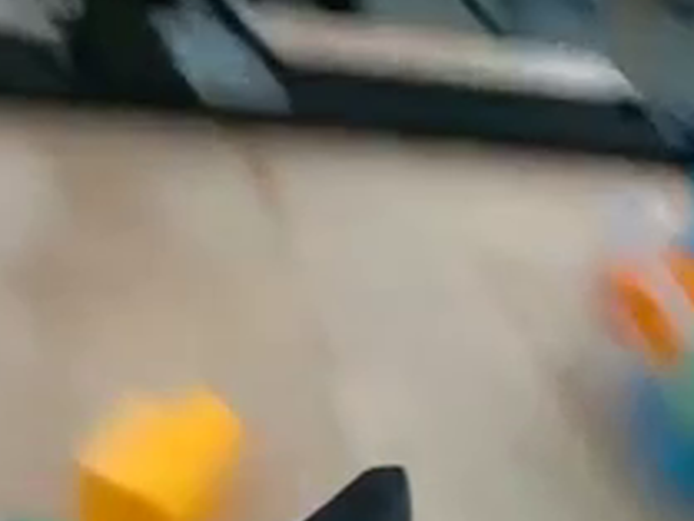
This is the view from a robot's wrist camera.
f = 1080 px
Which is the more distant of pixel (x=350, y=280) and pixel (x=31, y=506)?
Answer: Pixel (x=350, y=280).
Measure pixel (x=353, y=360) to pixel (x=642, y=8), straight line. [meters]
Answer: ~3.998m.
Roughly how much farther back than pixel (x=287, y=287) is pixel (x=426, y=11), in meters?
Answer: ~2.942m.
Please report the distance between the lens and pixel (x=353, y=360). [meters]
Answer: ~0.431m.
